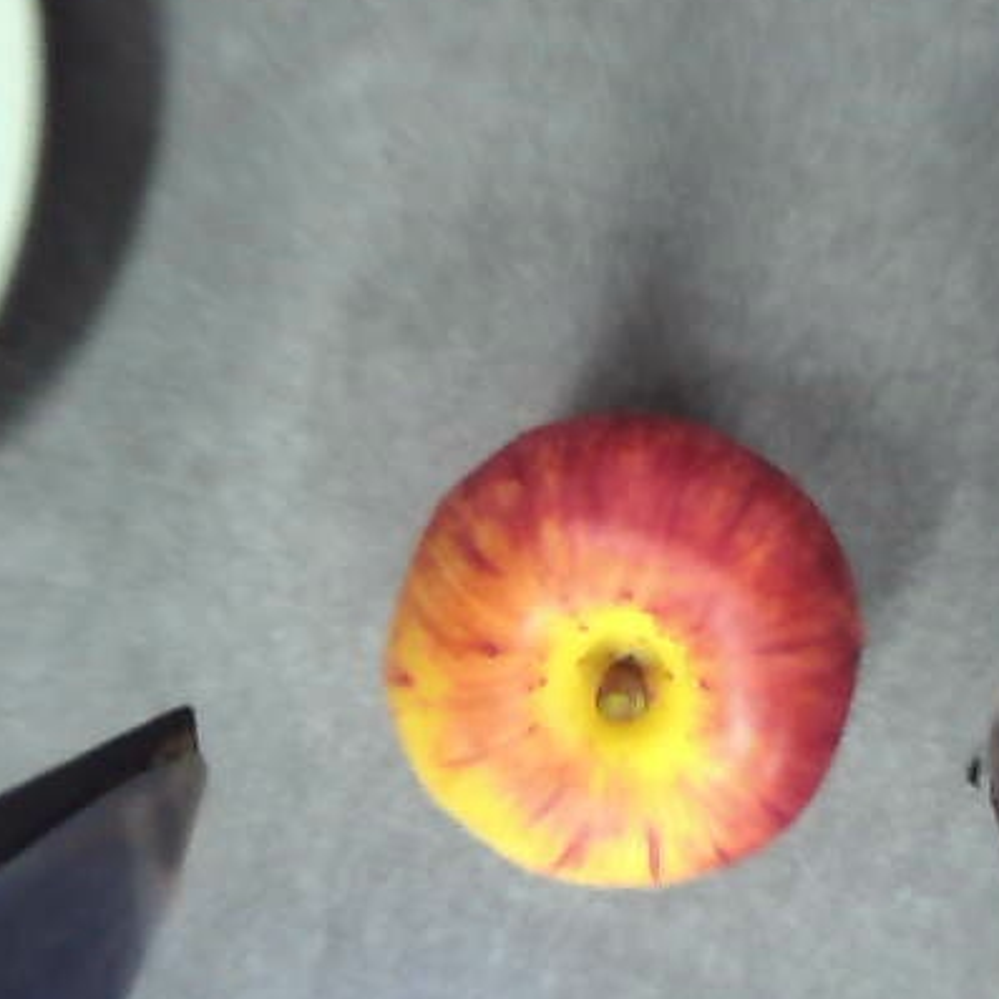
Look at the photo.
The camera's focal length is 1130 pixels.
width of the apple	6.5 cm
